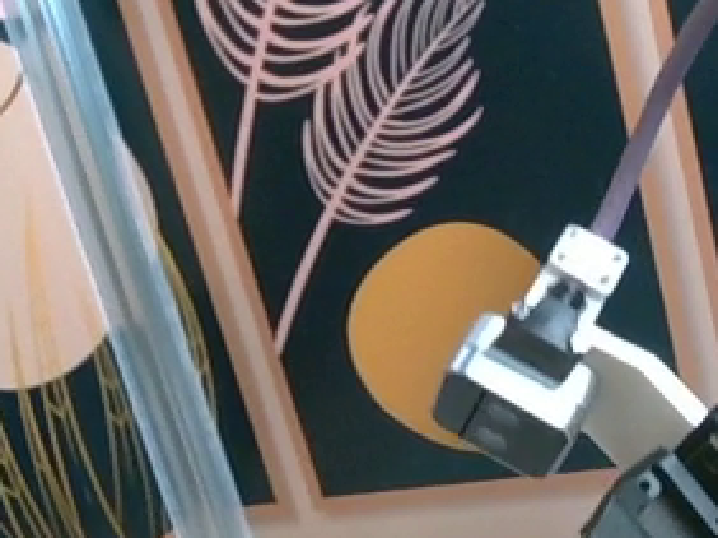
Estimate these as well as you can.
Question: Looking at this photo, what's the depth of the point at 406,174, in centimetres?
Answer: About 73.3 centimetres from the camera.

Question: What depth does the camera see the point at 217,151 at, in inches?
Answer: The depth is 30.9 inches.

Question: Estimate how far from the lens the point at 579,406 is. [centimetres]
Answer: Roughly 27.4 centimetres.

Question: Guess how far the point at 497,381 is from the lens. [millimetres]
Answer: Around 275 millimetres.

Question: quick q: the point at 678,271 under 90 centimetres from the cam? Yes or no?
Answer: yes

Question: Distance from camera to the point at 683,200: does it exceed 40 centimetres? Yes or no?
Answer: yes

